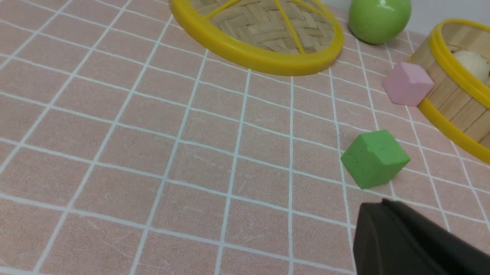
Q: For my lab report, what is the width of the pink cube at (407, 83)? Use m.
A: Around 0.048 m, I'd say.
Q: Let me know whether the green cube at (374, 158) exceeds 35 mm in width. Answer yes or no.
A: yes
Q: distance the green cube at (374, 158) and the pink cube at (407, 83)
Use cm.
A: 15.1 cm
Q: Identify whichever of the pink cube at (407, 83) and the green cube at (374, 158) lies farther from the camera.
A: The pink cube is farther.
